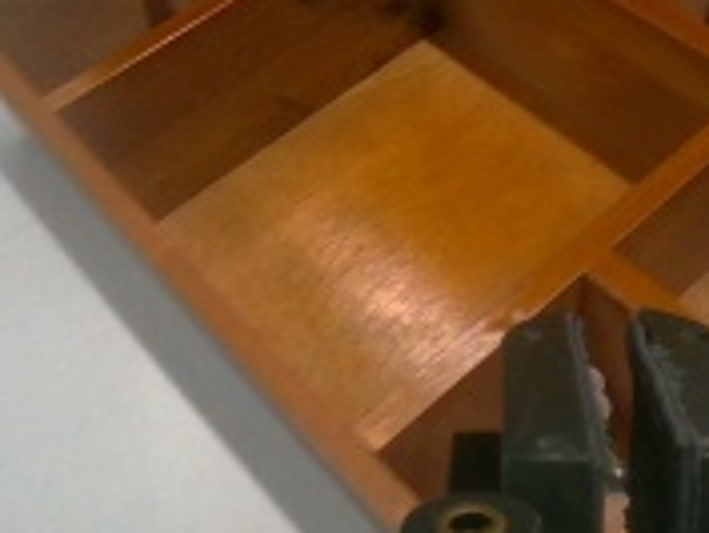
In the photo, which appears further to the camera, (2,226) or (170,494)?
(2,226)

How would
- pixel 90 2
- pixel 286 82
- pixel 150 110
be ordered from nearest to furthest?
1. pixel 150 110
2. pixel 286 82
3. pixel 90 2

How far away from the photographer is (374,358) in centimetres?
22.6

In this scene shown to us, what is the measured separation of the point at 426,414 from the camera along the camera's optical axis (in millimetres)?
162

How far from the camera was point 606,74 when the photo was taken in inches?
9.04

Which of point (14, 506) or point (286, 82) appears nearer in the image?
point (14, 506)

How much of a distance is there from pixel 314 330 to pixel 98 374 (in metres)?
0.060

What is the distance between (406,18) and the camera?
0.929ft

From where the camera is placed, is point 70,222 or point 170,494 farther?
point 70,222

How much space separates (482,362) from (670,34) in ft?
0.315

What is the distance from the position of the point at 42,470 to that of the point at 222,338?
8.4cm

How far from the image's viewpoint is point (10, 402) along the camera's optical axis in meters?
0.250

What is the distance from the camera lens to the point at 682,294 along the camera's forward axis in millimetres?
213

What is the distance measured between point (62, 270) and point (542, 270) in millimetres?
157

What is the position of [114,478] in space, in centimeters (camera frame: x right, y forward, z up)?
(-5.8, 22.9, -5.3)

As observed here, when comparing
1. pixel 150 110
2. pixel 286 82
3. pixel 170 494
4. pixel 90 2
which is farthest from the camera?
pixel 90 2

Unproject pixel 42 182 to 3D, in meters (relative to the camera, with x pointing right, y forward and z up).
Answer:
(-0.094, 0.296, 0.025)

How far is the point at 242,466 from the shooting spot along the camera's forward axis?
22.1cm

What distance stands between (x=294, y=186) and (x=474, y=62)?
0.070 m

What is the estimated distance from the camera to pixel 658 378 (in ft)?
0.275

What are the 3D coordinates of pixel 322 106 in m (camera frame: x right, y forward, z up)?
(-0.008, 0.282, 0.049)

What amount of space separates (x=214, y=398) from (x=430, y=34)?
0.138 meters

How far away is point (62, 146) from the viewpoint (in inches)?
8.86
